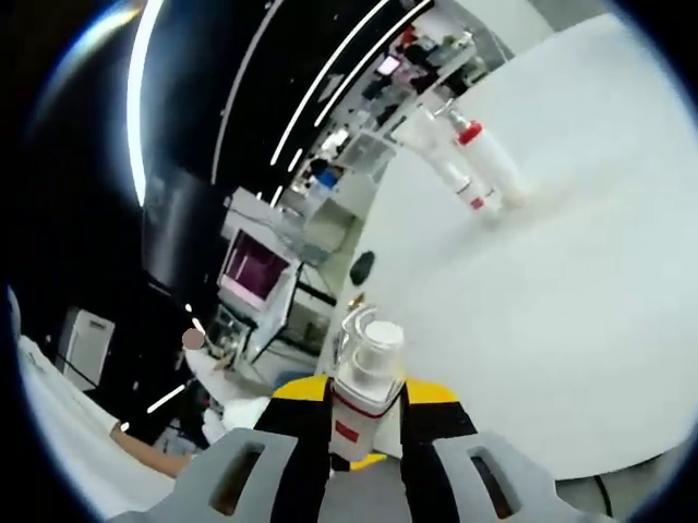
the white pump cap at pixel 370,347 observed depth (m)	0.08
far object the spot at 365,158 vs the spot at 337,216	spot at 337,216
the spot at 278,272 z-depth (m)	0.77
